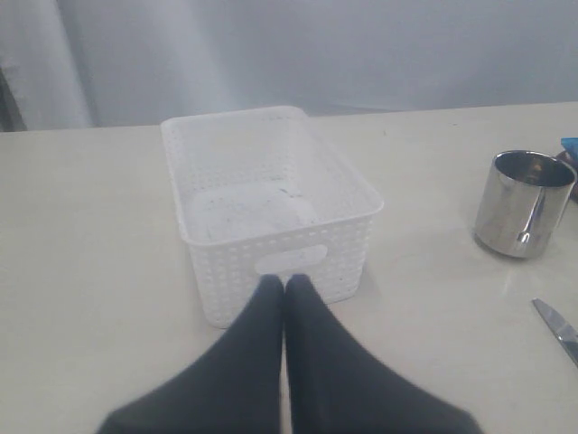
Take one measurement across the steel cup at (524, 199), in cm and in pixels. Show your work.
Physical span ≈ 9.9 cm
Edge pixels: (506, 256), (540, 152)
Span in pixels = √((540 − 506)² + (256 − 152)²) = 109 px
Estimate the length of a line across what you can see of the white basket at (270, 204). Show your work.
Physical span ≈ 14.4 cm
Edge pixels: (179, 227), (367, 182)
Span in pixels = √((367 − 179)² + (227 − 182)²) = 193 px
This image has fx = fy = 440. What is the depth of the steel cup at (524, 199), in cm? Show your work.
Distance from the camera = focal length × physical span ÷ span in pixels = 440 × 9.9 ÷ 109 = 40.0 cm
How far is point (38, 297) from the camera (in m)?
0.37
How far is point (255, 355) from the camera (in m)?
0.07
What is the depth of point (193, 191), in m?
0.49
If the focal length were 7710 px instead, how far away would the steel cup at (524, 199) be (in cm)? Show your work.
Distance from the camera = focal length × physical span ÷ span in pixels = 7710 × 9.9 ÷ 109 = 700.3 cm
